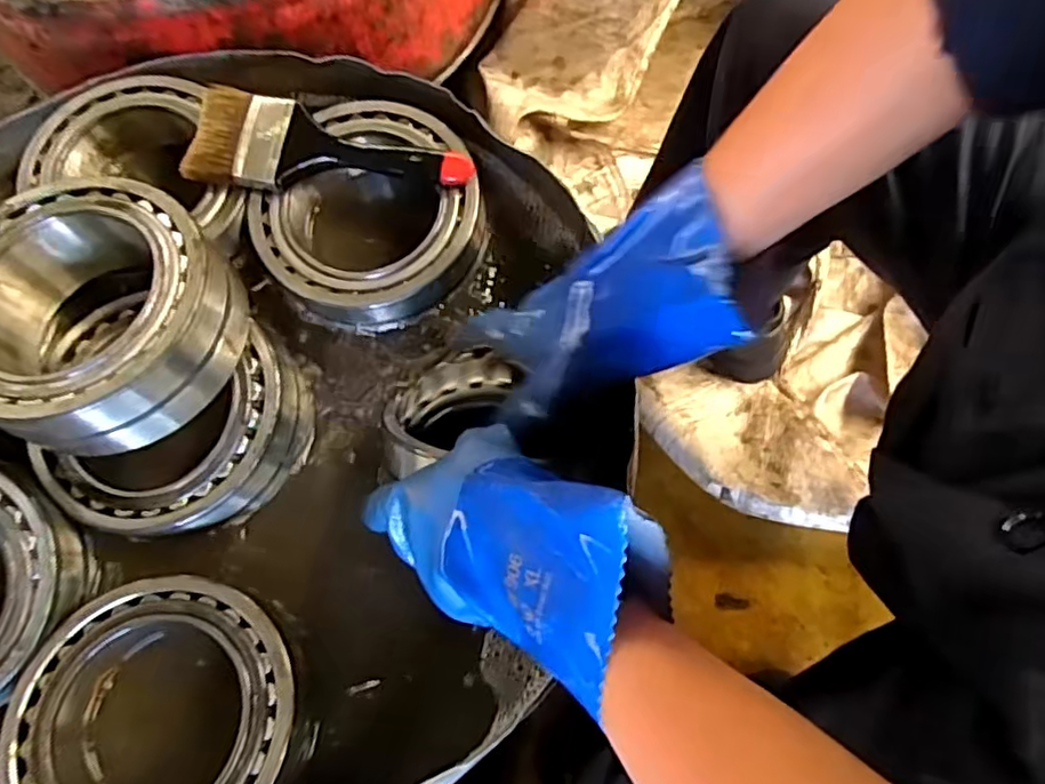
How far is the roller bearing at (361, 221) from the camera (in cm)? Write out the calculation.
Opposite edges: (245, 221), (486, 219)
Real size across the line of sight ≈ 18.0 cm
Size in the image = √((486 - 245)² + (221 - 219)²) = 241 px
Focal length ≈ 710 px
Distance = focal length × real size / size in the image = 710 × 18.0 / 241 = 53.0 cm
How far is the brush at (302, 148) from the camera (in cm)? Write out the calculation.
Opposite edges: (195, 125), (473, 180)
Real size across the line of sight ≈ 20.3 cm
Size in the image = √((473 - 195)² + (180 - 125)²) = 283 px
Distance = focal length × real size / size in the image = 710 × 20.3 / 283 = 50.9 cm
